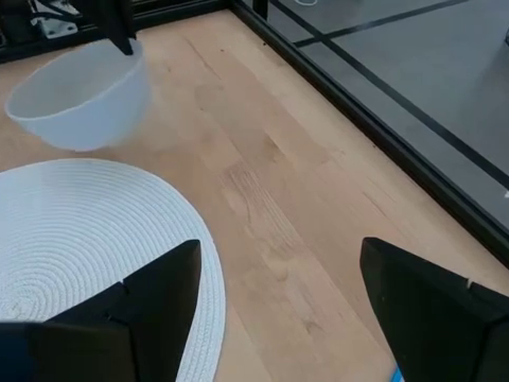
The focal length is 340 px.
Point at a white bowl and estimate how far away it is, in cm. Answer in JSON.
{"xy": [71, 88], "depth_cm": 40.5}
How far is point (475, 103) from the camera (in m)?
1.789
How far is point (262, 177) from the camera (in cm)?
39.6
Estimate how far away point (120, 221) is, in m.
0.358
